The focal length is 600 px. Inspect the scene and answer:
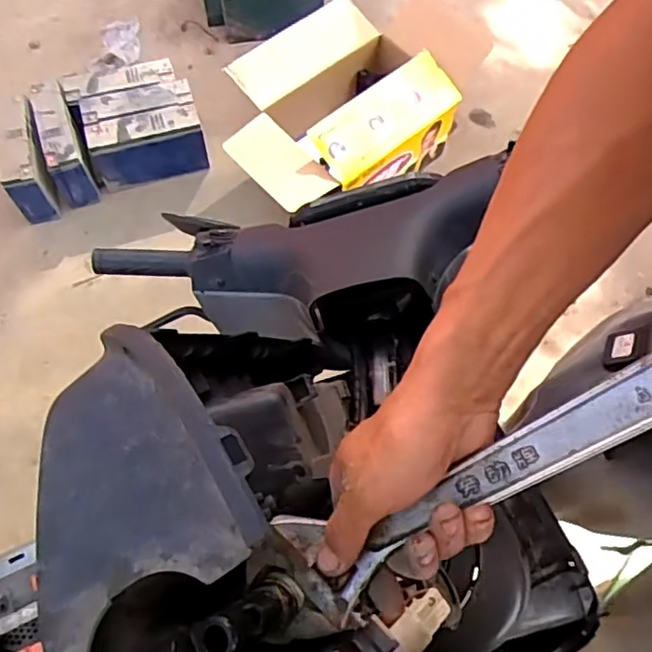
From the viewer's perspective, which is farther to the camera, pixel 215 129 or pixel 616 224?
pixel 215 129

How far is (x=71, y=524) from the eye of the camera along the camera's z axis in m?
0.33

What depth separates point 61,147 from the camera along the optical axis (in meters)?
1.49

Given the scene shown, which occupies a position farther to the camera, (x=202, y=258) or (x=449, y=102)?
(x=449, y=102)

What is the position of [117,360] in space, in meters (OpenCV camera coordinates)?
(-0.116, 0.019, 0.334)

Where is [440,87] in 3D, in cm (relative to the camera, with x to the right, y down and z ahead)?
(27.3, -56.6, 142.4)

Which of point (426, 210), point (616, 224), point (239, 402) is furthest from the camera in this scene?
point (426, 210)

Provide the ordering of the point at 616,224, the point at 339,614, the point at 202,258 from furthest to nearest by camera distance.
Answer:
the point at 202,258
the point at 339,614
the point at 616,224

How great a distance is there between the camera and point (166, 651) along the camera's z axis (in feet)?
1.23

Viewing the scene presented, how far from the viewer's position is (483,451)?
329 mm

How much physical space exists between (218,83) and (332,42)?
0.36m

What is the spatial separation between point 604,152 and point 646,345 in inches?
9.98

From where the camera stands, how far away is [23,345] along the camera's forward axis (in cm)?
141.0

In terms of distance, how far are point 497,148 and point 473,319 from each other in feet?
5.02

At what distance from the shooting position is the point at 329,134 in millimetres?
1353

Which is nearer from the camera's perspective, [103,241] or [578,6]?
[103,241]

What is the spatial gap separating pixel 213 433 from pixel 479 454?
0.15 m

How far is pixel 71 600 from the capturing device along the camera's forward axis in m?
0.32

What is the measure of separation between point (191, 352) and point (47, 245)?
1281 millimetres

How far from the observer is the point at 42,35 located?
199.7 cm

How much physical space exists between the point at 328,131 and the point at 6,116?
107.6cm

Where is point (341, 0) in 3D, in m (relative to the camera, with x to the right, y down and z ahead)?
(0.040, -0.843, 1.551)

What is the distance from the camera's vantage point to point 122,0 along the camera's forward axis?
2037 mm
